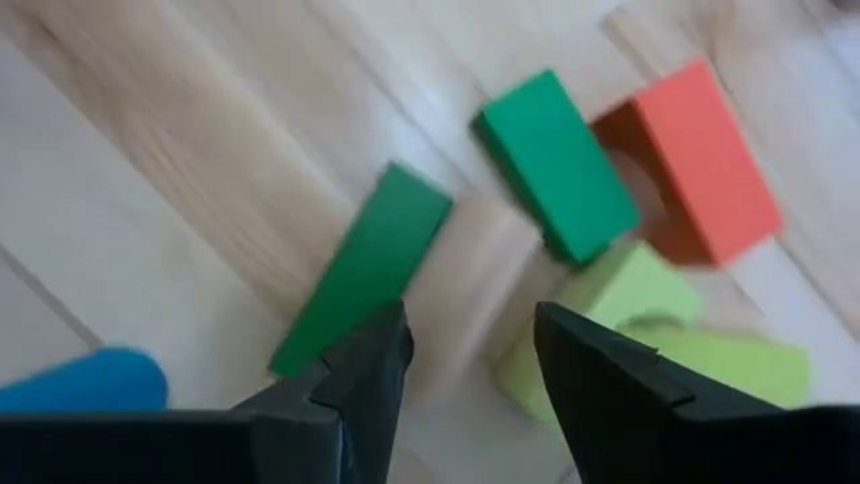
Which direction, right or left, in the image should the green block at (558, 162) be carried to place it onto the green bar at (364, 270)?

left

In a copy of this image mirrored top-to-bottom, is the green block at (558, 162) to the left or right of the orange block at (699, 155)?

left

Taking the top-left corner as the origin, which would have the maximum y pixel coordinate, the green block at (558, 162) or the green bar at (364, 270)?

the green bar

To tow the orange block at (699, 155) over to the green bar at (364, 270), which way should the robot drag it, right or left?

left

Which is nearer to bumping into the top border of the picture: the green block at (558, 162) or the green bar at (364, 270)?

the green block

